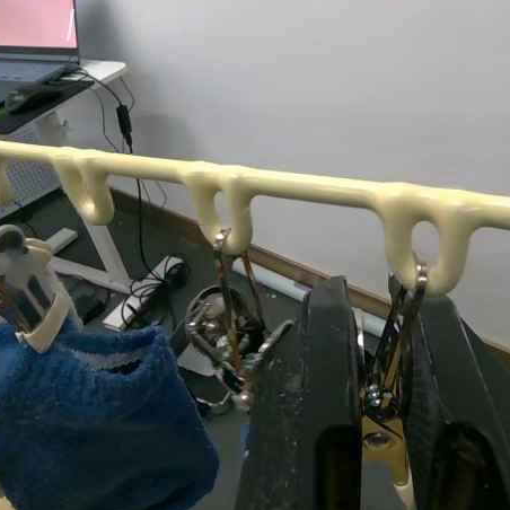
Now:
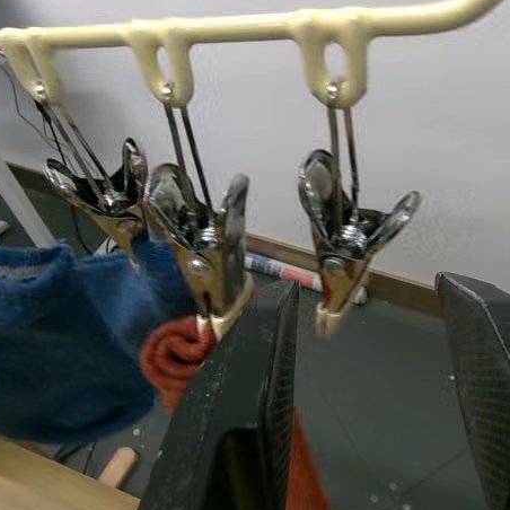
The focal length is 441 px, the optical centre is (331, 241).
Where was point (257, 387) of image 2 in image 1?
on the gripper
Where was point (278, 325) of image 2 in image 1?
on the gripper
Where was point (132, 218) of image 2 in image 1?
moved
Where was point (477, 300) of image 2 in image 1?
on the gripper
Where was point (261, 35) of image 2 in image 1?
moved
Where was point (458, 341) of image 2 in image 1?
on the gripper
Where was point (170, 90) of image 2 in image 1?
moved
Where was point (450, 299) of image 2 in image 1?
on the gripper
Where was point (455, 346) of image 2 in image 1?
on the gripper
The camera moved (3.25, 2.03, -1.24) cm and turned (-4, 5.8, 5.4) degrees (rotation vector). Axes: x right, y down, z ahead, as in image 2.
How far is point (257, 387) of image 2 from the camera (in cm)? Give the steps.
Match in image 1: it moves with the camera, so can't triangulate
Depth ≈ 6.5 cm
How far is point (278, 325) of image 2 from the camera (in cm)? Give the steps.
Match in image 1: it moves with the camera, so can't triangulate
Depth ≈ 7.8 cm
